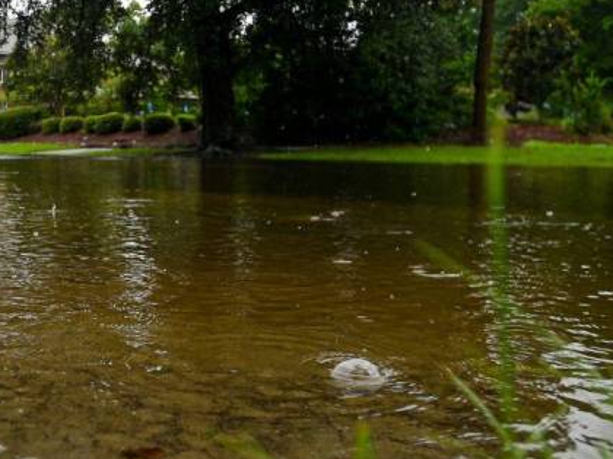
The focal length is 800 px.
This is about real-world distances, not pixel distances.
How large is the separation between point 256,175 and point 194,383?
13.6 m

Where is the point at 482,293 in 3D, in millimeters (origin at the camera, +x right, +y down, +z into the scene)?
(1097, 408, 5190)

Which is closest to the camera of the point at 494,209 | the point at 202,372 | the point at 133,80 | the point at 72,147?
the point at 202,372

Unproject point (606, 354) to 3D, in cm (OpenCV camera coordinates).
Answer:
(136, 58, 383)

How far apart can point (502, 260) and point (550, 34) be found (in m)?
30.5

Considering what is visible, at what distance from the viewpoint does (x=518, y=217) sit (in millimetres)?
9446

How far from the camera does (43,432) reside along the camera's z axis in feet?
8.30

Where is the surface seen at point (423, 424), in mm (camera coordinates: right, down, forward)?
(405, 684, 2835)

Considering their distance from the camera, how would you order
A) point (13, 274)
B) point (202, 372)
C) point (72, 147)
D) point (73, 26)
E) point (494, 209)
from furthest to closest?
point (72, 147)
point (73, 26)
point (494, 209)
point (13, 274)
point (202, 372)

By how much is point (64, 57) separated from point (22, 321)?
23067 mm

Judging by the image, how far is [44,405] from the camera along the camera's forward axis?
9.18 feet

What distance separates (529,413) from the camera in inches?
117

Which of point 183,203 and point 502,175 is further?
point 502,175

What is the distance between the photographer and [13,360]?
335 cm

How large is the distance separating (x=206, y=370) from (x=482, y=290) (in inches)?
97.3

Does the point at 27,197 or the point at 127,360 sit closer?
the point at 127,360

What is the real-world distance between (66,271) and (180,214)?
3.79 m

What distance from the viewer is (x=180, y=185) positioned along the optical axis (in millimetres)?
13826

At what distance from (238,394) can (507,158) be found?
73.7ft

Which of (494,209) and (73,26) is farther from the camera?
(73,26)

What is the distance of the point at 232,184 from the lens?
14236 mm

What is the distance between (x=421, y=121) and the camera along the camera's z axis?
96.3ft

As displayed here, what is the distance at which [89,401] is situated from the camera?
288cm
